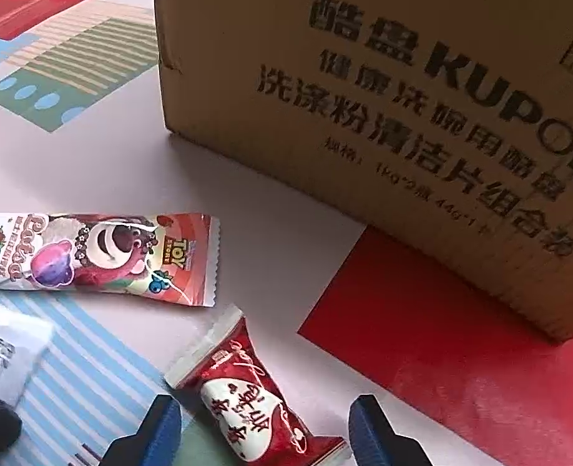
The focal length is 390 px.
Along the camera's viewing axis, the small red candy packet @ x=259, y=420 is 10.0 cm out.
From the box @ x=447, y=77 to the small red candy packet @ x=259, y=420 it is 11.5 cm.
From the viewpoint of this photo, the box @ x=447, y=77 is 10.1 cm away.
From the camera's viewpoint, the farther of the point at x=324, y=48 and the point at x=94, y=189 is the point at x=94, y=189.
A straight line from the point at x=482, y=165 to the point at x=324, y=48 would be 6.4 cm long.
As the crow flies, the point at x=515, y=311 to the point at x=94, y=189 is 20.5 cm.
